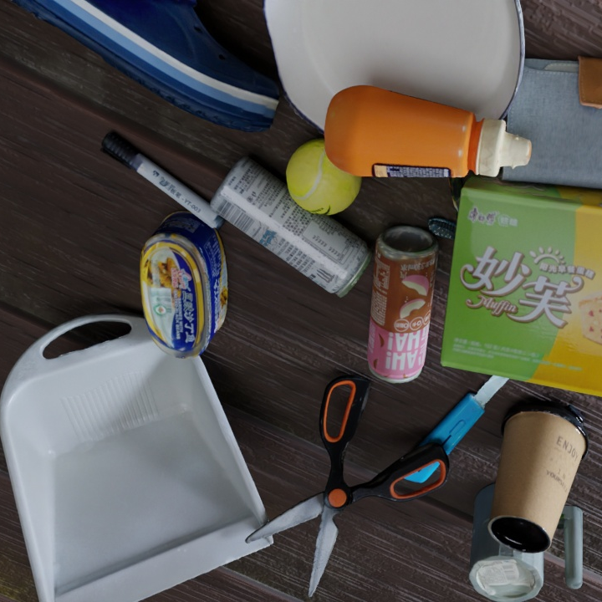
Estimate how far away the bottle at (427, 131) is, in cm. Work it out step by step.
Opposite edges: (324, 141), (530, 141)
Physical span parallel to the image plane ≈ 15.2 cm
Span in pixels = 530 - 324 = 206 px
Focal length ≈ 770 px
Depth = focal length · physical span / span in pixels = 770 · 15.2 / 206 = 56.8 cm
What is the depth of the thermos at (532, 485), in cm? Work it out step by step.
Opposite edges: (549, 400), (528, 552)
Physical span parallel to the image plane ≈ 15.4 cm
Span in pixels = √((549 - 528)² + (552 - 400)²) = 153 px
Depth = focal length · physical span / span in pixels = 770 · 15.4 / 153 = 77.5 cm
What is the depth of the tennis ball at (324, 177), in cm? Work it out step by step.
Opposite edges: (292, 154), (346, 208)
Physical span parallel to the image plane ≈ 6.6 cm
Span in pixels = √((346 - 292)² + (208 - 154)²) = 76 px
Depth = focal length · physical span / span in pixels = 770 · 6.6 / 76 = 66.9 cm
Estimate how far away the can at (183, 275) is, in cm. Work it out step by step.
Opposite edges: (183, 211), (183, 357)
Physical span parallel to the image plane ≈ 14.5 cm
Span in pixels = 357 - 211 = 146 px
Depth = focal length · physical span / span in pixels = 770 · 14.5 / 146 = 76.5 cm
